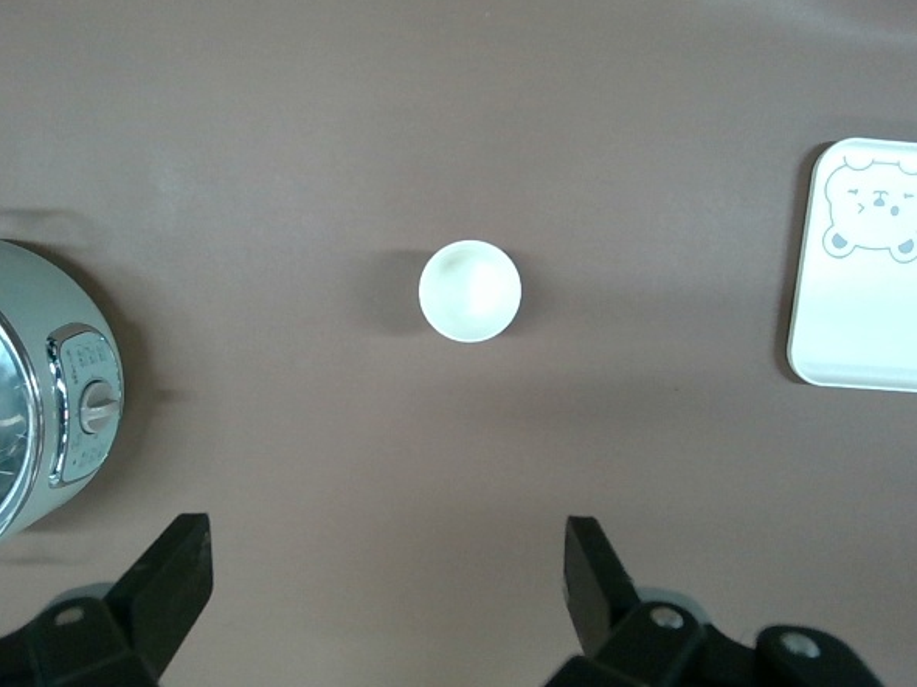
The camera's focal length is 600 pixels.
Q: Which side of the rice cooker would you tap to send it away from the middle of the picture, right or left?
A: right
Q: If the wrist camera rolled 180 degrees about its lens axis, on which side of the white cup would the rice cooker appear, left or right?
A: right
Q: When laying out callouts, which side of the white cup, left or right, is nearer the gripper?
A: left
